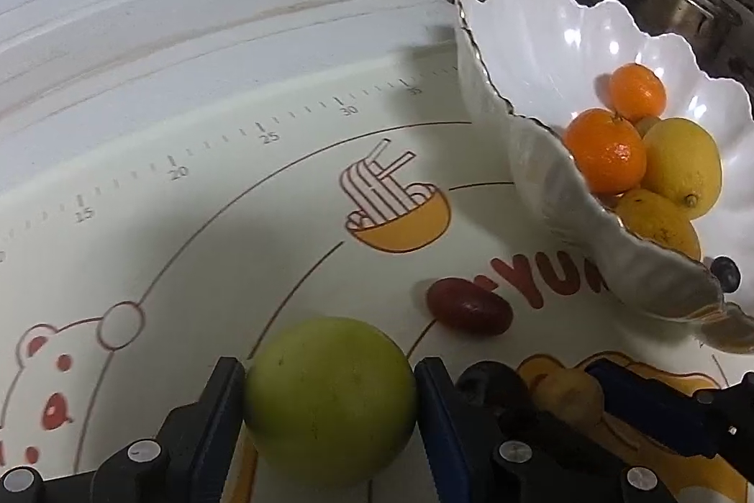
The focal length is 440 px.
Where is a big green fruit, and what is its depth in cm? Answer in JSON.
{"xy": [332, 401], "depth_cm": 9.7}
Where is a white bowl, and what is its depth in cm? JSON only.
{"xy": [535, 57], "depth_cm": 25.3}
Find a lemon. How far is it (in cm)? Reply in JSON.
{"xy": [647, 213], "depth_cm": 14.4}
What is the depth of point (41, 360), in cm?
14.1
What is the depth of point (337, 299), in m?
0.168
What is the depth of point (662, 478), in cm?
12.7
